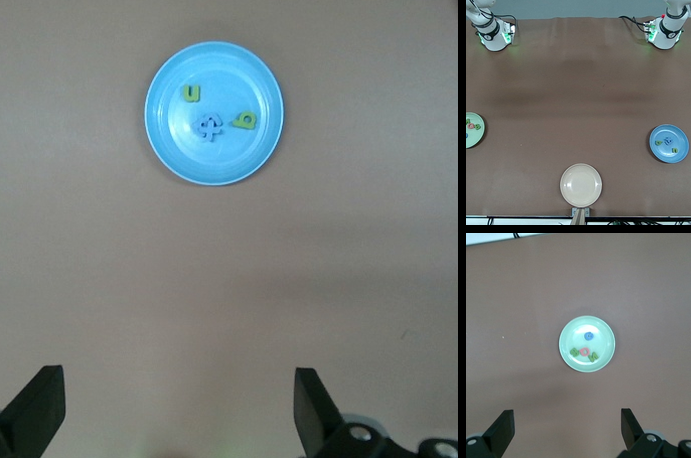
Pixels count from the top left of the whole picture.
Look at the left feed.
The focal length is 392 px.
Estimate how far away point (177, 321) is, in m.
0.636
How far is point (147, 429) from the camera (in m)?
0.669
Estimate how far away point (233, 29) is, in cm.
56.2
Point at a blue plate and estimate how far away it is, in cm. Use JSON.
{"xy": [179, 148], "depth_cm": 58.1}
